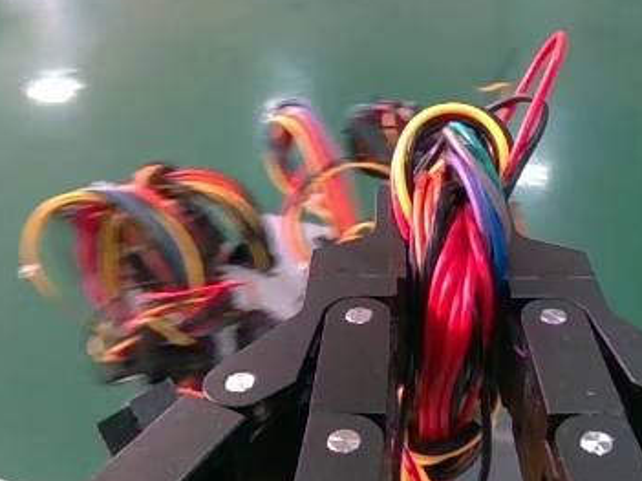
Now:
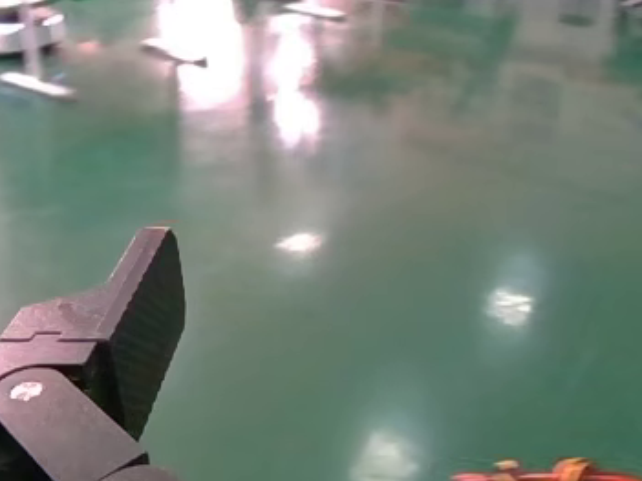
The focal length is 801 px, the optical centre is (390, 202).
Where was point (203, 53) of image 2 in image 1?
out of view
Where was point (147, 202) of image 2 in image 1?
out of view
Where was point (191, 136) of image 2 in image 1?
out of view
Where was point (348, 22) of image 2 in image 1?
out of view
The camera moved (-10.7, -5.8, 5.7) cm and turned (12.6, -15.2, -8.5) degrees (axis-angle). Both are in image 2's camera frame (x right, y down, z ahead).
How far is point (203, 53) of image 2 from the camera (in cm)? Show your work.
Same point in image 1: out of view, so can't triangulate
Estimated depth ≈ 428.9 cm
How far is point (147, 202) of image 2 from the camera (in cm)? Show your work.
Same point in image 1: out of view, so can't triangulate
Estimated depth ≈ 276.3 cm
